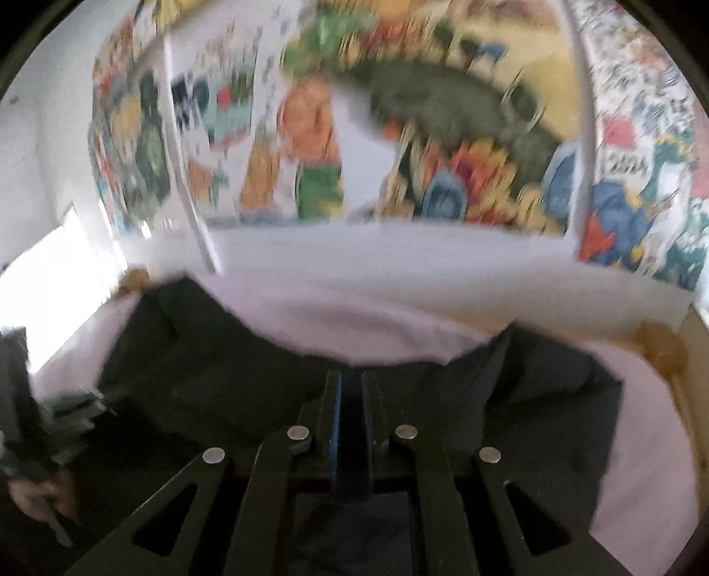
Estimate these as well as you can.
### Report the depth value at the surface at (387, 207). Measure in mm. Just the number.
288

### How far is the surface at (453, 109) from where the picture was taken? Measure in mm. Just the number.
193

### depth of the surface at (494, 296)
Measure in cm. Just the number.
30.0

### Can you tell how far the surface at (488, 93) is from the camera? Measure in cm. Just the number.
16.8

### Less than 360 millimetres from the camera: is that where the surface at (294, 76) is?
Yes

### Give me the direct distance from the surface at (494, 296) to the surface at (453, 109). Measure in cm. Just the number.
21.9

